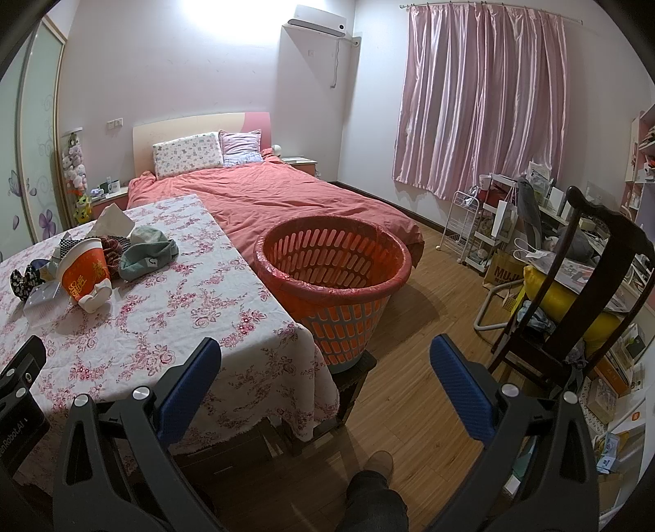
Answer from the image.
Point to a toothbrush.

I don't see the toothbrush anywhere in the frame.

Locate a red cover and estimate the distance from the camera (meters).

<287, 201>, 1.41 metres

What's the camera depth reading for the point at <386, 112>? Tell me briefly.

Looks like 2.55 metres.

